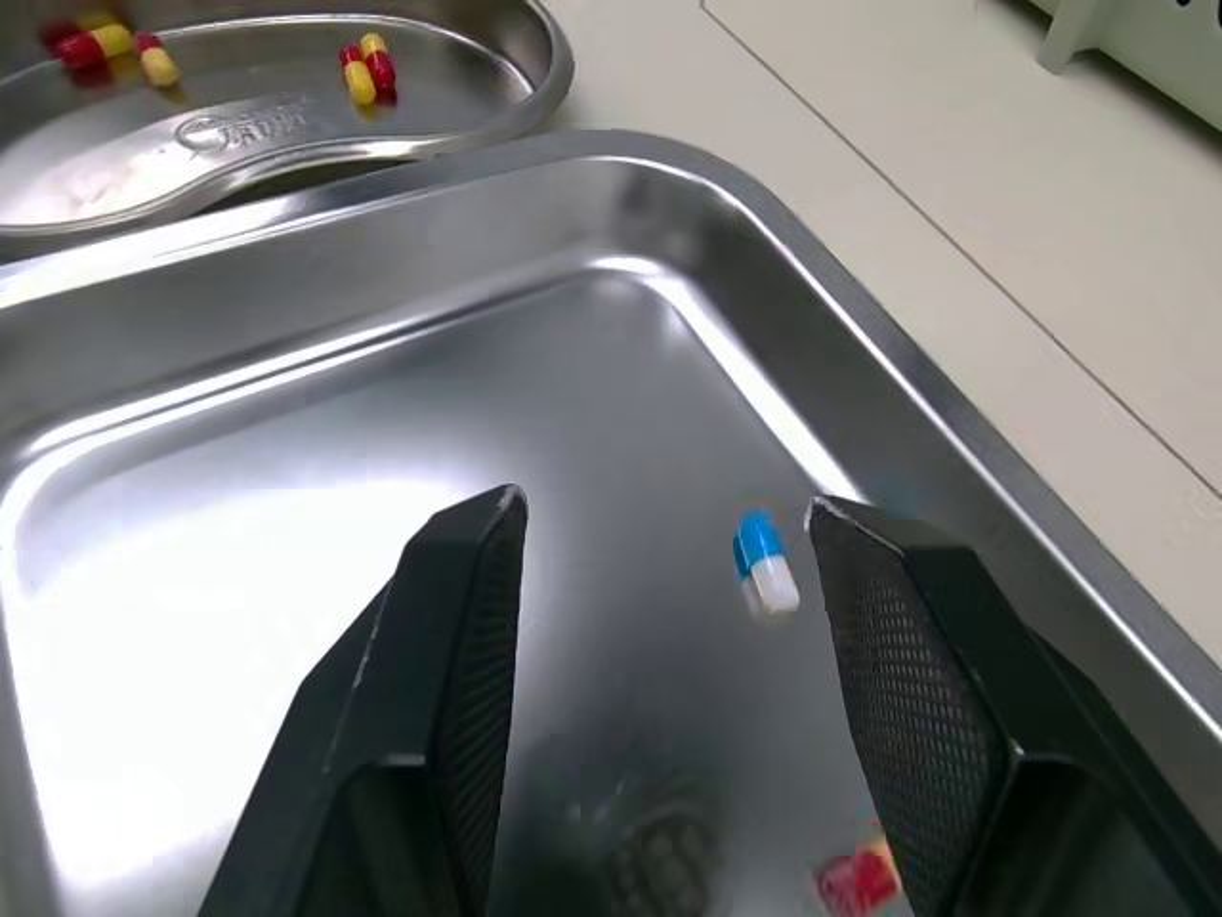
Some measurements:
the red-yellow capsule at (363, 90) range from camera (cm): 21.9
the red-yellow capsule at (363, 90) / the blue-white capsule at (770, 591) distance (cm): 18.5
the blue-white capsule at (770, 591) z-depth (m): 0.154
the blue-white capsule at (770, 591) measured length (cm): 2.2
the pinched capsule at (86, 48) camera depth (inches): 8.5
